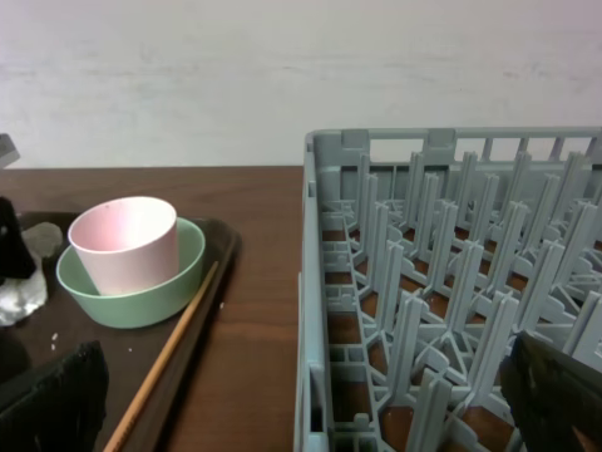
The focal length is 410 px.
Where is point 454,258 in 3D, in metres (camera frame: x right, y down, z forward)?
(0.148, 0.031, 0.393)

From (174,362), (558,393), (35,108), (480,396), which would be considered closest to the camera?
(558,393)

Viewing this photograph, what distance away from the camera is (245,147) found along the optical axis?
0.608 m

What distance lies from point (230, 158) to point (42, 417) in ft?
1.852

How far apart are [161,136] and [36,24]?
0.683 feet

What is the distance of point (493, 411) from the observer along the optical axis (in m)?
0.253

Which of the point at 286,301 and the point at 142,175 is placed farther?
the point at 142,175

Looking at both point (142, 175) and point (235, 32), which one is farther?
point (142, 175)

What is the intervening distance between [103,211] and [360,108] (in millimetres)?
379

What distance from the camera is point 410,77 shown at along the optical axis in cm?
54.2

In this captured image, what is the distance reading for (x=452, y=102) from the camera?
1.828ft

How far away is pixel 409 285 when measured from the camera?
37.7 centimetres

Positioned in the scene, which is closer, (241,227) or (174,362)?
(174,362)

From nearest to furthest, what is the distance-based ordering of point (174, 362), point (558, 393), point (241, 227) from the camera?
point (558, 393)
point (174, 362)
point (241, 227)

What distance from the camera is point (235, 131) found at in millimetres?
596

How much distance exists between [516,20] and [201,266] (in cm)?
48.0

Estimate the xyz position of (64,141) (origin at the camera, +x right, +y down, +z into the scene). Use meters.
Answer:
(-0.362, -0.130, 0.616)

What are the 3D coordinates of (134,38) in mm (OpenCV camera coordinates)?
(-221, -250, 536)

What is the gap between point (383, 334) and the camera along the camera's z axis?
0.320 meters

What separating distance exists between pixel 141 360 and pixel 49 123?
1.557 feet

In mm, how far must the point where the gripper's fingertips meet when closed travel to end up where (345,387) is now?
202

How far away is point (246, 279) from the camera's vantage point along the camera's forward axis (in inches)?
14.89

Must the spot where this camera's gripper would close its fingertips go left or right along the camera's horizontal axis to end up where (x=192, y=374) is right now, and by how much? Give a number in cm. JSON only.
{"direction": "left", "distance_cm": 7.6}

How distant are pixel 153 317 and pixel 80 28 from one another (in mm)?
437

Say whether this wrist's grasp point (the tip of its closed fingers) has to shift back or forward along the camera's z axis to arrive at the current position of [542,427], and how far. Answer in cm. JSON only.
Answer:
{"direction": "back", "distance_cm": 1.8}

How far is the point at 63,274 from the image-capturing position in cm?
31.5

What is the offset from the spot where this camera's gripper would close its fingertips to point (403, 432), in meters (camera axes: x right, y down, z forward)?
(0.064, 0.093, 0.156)
